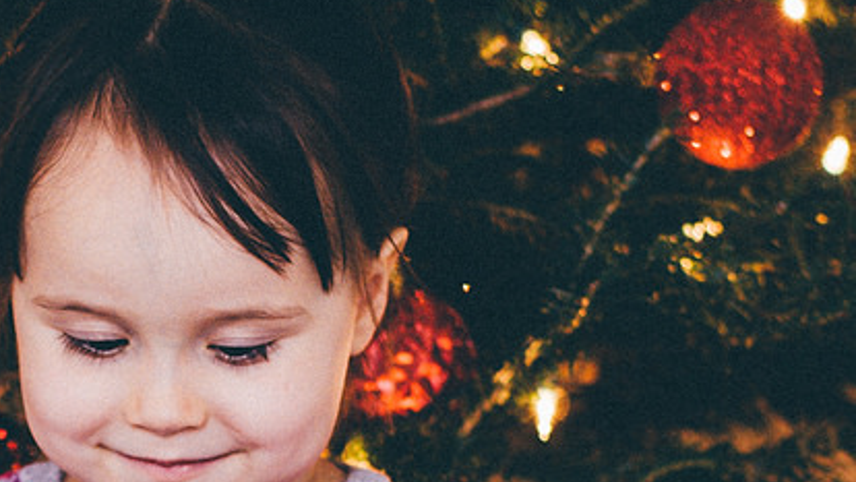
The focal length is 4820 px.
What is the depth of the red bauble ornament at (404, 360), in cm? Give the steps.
Edges: (440, 300), (370, 417)
Physical size ≈ 5.0 cm
Apparent size = sqrt((440 - 370)^2 + (417 - 300)^2) = 136 px
Depth = focal length * physical size / apparent size = 4820 * 5.0 / 136 = 177.2 cm
